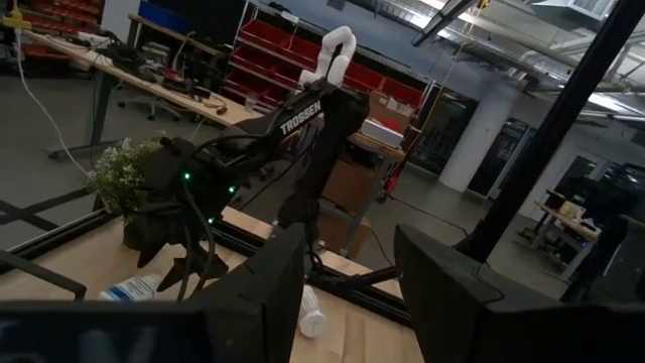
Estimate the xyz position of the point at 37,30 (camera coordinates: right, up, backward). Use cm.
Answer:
(-203.7, 109.3, -230.0)

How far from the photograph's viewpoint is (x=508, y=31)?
166.92 inches

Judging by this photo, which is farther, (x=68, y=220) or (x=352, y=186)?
(x=352, y=186)

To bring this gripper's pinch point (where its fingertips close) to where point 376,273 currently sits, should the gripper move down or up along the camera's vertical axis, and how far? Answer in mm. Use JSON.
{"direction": "down", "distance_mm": 183}

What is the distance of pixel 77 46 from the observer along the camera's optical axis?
2.368m

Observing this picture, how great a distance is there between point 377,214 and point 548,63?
142.51 inches

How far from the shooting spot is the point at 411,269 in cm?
9.1

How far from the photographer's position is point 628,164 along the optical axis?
17.039 ft

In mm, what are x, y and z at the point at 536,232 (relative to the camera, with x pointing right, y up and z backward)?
(3637, -819, -5543)

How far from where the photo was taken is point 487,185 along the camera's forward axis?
19.668ft

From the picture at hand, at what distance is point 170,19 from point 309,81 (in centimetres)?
310.4

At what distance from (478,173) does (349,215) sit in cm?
431.2

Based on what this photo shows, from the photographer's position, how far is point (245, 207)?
2.864 metres

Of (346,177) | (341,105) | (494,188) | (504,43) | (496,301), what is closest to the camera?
(496,301)

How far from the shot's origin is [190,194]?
451mm

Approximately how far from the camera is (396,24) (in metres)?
5.272

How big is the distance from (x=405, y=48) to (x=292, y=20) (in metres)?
1.943

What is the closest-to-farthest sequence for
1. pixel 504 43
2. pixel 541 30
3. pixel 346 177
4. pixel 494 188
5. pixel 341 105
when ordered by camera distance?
pixel 341 105, pixel 346 177, pixel 541 30, pixel 504 43, pixel 494 188

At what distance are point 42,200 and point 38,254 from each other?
6.231 feet

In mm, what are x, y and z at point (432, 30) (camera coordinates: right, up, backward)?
(1631, 2312, -4874)

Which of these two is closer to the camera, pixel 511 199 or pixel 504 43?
pixel 511 199

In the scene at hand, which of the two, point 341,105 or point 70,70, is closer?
point 341,105

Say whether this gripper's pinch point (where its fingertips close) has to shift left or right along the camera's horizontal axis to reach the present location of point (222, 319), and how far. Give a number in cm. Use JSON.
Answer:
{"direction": "left", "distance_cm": 2.2}

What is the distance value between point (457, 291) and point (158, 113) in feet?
15.915

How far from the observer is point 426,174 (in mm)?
6257

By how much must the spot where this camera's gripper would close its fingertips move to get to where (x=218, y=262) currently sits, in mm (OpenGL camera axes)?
(-169, -98, -377)

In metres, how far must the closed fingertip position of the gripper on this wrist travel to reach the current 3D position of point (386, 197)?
4.931
